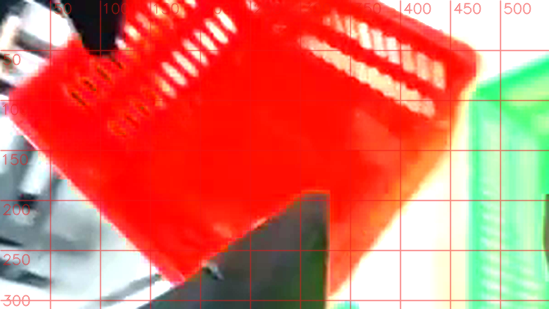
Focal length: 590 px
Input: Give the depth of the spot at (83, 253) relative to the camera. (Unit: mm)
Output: 4029
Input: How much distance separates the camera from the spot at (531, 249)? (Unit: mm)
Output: 311
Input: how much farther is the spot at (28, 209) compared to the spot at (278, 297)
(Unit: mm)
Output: 4296
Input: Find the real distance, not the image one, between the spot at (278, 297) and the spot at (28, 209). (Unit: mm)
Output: 4599
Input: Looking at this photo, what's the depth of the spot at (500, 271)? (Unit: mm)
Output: 293
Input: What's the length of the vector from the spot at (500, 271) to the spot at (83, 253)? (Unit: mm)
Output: 3986
